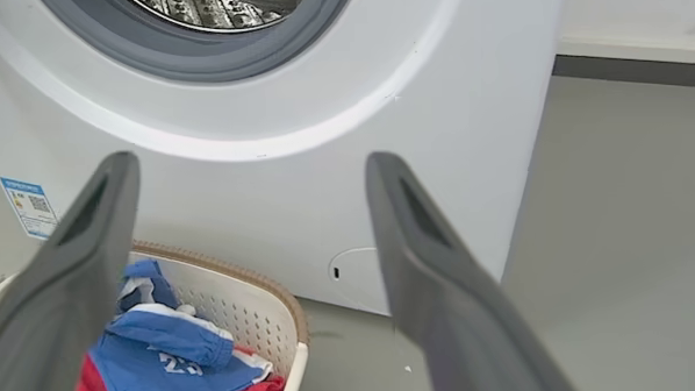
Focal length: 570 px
- Is the gap between the camera and the point at x=123, y=170 smaller than 200 millimetres? Yes or no?
- Yes
- Calculate the distance from the point at x=159, y=335 to the point at x=339, y=113.
- The vector from the point at x=159, y=335 to the point at x=339, y=113 has a length of 261 millimetres.
- I'd like the distance from the camera to the point at x=236, y=90.
- From the viewpoint of this photo, the point at x=236, y=90 is 522 millimetres away.
- Q: distance between the point at x=236, y=90 and the point at x=104, y=130?
- A straight line from the point at x=236, y=90 to the point at x=104, y=130 would be 163 millimetres long.
- What's the distance to the point at x=87, y=77 from the camera position?
- The estimated depth of the point at x=87, y=77 from the camera is 549 millimetres.
- Give me the range from the camera to the point at x=104, y=130.
- Measured from the camera, the point at x=104, y=130 is 571 millimetres away.
- quick q: the point at x=412, y=15 farther from cam than the point at x=339, y=113? Yes or no?
- No
- Where along the depth axis is the point at x=159, y=335, counting from the camera?
- The point at x=159, y=335 has a depth from the camera of 521 millimetres.
